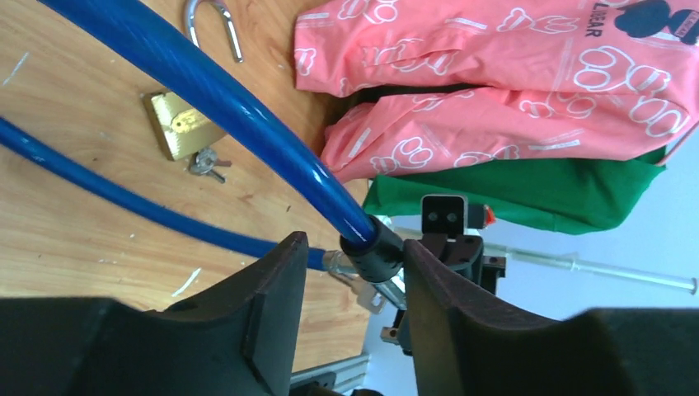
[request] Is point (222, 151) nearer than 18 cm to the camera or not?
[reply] no
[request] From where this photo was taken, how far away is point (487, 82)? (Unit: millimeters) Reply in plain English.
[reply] Point (487, 82) appears at a camera distance of 333 mm.
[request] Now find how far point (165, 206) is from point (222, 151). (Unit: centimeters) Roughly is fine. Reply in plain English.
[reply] Measured point to point, point (222, 151) and point (165, 206) are 7 cm apart.
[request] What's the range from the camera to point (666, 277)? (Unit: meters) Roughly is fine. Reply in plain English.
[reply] From the lens, point (666, 277) is about 0.52 m away.
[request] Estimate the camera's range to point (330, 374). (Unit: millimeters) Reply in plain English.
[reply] Relative to the camera, point (330, 374) sits at a depth of 628 mm.
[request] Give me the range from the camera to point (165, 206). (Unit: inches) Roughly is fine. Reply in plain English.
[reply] Along the camera's viewing axis, point (165, 206) is 11 in out.
